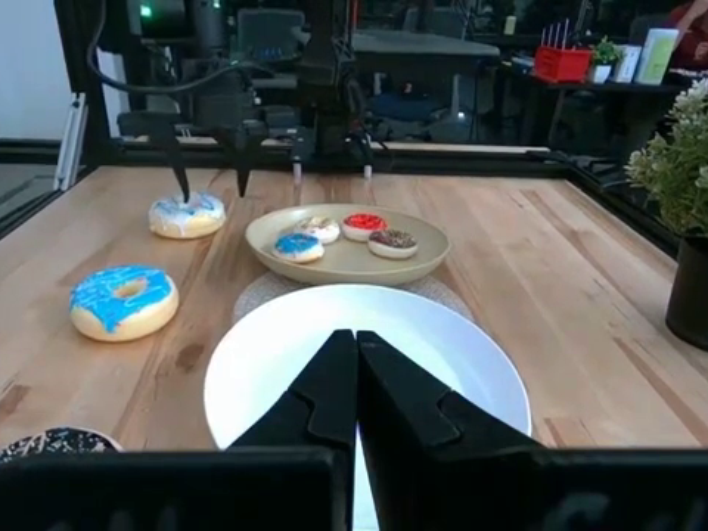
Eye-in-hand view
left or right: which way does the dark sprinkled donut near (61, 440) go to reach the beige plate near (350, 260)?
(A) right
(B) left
A
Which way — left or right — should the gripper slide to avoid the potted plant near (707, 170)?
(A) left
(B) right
A
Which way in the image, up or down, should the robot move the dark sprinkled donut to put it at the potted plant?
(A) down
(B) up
B
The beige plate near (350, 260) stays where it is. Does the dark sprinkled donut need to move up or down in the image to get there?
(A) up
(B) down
A
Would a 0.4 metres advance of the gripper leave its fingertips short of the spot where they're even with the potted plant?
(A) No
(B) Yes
A
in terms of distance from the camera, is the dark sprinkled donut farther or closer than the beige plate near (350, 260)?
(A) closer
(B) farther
A
